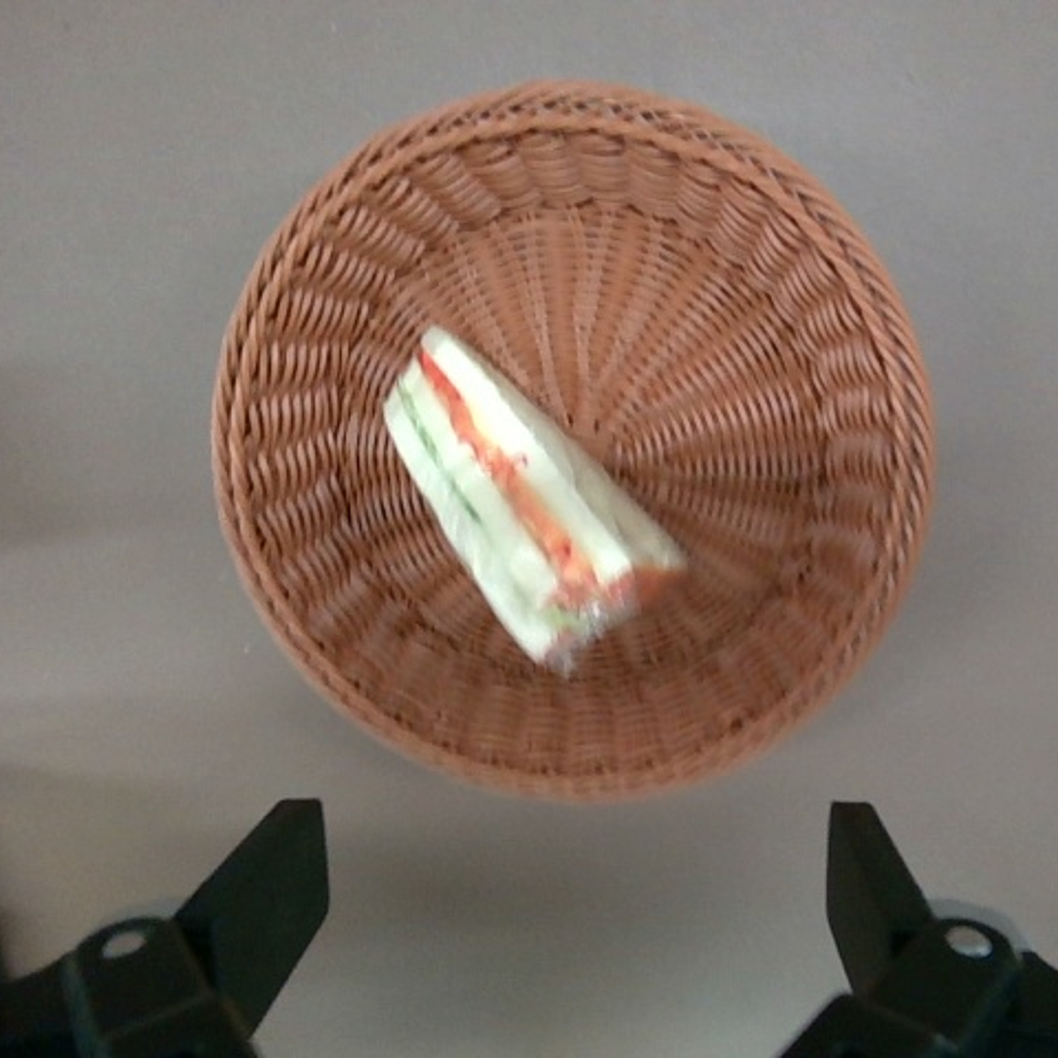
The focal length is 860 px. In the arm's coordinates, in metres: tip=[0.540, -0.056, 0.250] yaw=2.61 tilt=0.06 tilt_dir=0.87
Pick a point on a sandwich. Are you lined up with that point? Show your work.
Sandwich: pixel (560, 549)
Spot straight below the gripper: (612, 615)
Gap right in the image ≈ -0.017 m
Gap up in the image ≈ 0.020 m
Image right, in the arm's axes = (cos(yaw), sin(yaw)) = (cos(2.61), sin(2.61)) = (-0.862, 0.507)
Image up, in the arm's axes = (-sin(yaw), cos(yaw)) = (-0.507, -0.862)
Move = gap right × image right + gap up × image up = -0.017 × (-0.862, 0.507) + 0.020 × (-0.507, -0.862) = (0.005, -0.026) m
New position = tip + move = (0.540, -0.056) + (0.005, -0.026) = (0.545, -0.082) m
Length of the move = √(0.005² + (-0.026)²) = 0.026 m
Lined up (within 0.02 m)? 0.026 ≥ 0.02, so no
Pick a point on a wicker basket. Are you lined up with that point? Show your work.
Wicker basket: pixel (668, 285)
Spot straight below the gripper: (612, 615)
Gap right in the image ≈ 0.022 m
Gap up in the image ≈ 0.112 m
Image right, in the arm's axes = (cos(yaw), sin(yaw)) = (cos(2.61), sin(2.61)) = (-0.862, 0.507)
Image up, in the arm's axes = (-sin(yaw), cos(yaw)) = (-0.507, -0.862)
Move = gap right × image right + gap up × image up = 0.022 × (-0.862, 0.507) + 0.112 × (-0.507, -0.862) = (-0.076, -0.085) m
New position = tip + move = (0.540, -0.056) + (-0.076, -0.085) = (0.464, -0.141) m
Length of the move = √((-0.076)² + (-0.085)²) = 0.114 m
Lined up (within 0.02 m)? 0.114 ≥ 0.02, so no
